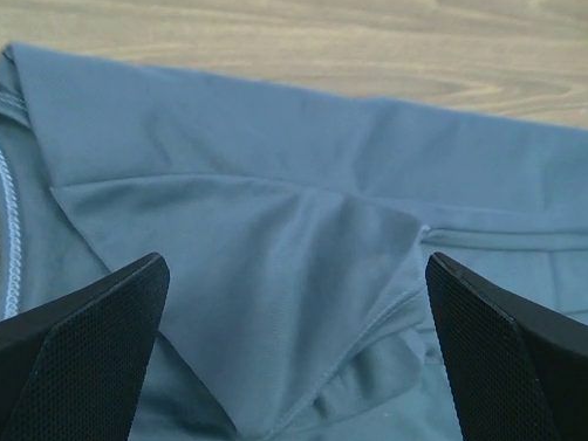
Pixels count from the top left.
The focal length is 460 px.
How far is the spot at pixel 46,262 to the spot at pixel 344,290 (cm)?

13.6 cm

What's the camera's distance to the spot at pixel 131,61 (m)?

0.234 m

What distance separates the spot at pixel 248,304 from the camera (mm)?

225 mm

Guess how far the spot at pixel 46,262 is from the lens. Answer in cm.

20.5 cm

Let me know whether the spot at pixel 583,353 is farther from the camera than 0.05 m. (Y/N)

Y

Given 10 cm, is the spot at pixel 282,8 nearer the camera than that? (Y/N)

N

